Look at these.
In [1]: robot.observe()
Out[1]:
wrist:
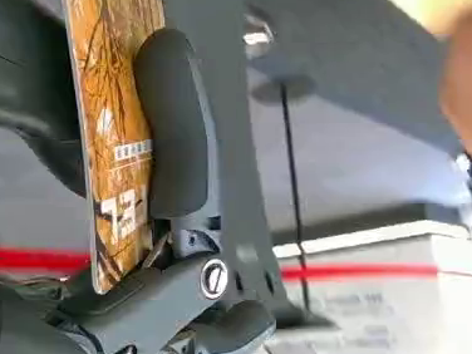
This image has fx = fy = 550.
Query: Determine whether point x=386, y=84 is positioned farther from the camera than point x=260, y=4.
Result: Yep
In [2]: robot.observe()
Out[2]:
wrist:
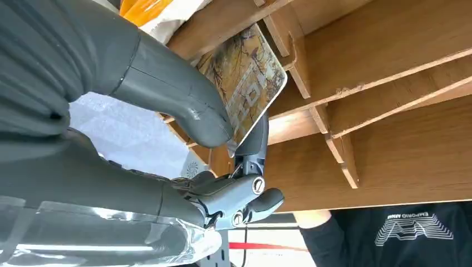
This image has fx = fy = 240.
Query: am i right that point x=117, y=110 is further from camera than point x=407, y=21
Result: Yep
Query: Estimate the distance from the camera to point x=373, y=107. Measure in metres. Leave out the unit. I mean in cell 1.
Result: 2.70
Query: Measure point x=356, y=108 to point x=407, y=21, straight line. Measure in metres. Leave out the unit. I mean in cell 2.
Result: 0.05
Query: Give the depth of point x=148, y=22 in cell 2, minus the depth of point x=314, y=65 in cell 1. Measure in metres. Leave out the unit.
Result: -2.12
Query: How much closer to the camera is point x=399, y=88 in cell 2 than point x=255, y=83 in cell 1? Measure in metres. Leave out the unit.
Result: 2.20
